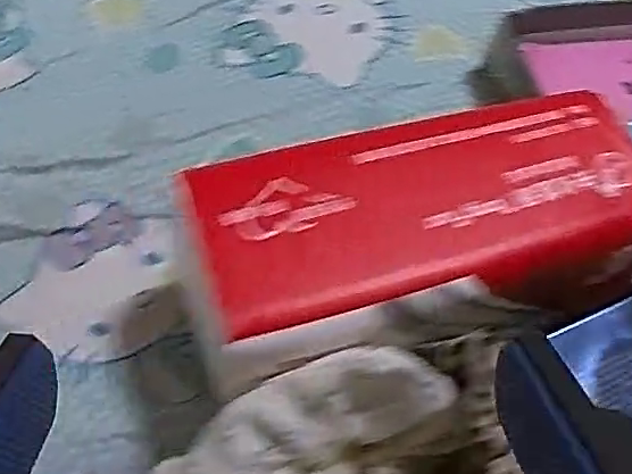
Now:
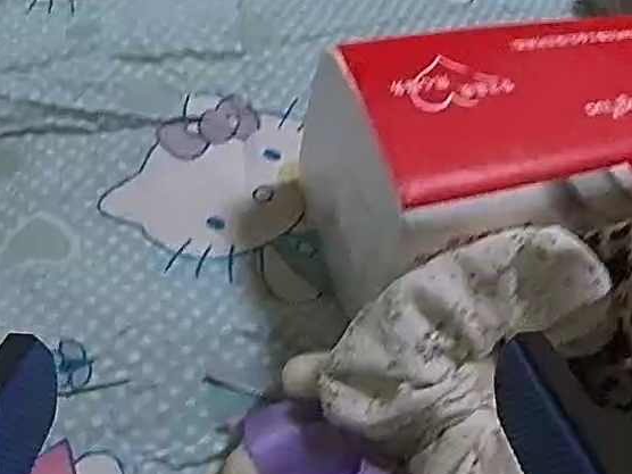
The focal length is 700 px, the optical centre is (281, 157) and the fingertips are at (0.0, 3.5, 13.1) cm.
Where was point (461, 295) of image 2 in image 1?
[293, 416]
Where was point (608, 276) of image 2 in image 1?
[452, 386]
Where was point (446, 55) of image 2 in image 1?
[288, 175]
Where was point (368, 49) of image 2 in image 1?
[211, 174]
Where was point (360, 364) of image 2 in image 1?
out of view
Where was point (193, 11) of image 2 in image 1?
[80, 117]
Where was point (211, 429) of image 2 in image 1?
out of view
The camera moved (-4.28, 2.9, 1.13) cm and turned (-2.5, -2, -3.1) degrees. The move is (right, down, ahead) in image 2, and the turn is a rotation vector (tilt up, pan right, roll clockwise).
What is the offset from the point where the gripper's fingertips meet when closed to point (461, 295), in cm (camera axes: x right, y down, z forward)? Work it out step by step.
Same point in image 1: (293, 416)
Lens distortion: small
Without the rotation = (293, 416) rotated by (2.5, 2, 3.1) degrees = (304, 383)
Disparity in x = 304 - 461 = -157 px
Pixels from centre = 304 - 281 = 23 px
Depth = (focal length * move right - pixels from centre * move ahead) / disparity = (700 * (-4.28) - 23 * 1.13) / (-157) = (-2996 - 25.99) / (-157) = -3021.99 / (-157) = 19.2 cm
Right of the camera ≈ 5.2 cm
Down from the camera ≈ 3.9 cm
Offset = (right, down, depth) - fingertips = (5.2, 3.9, 19.2) - (0.0, 3.5, 13.1) = (5.2, 0.4, 6.1) cm
Between the fingers? no
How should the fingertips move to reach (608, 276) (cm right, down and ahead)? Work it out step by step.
Same point in image 1: (452, 386)
Lens distortion: too large to triangulate
Depth ≈ 19.3 cm
Right of the camera ≈ 9.9 cm
Down from the camera ≈ 3.6 cm
Offset = (right, down, depth) - fingertips = (9.9, 3.6, 19.3) - (0.0, 3.5, 13.1) = (9.9, 0.1, 6.2) cm
Between the fingers? no
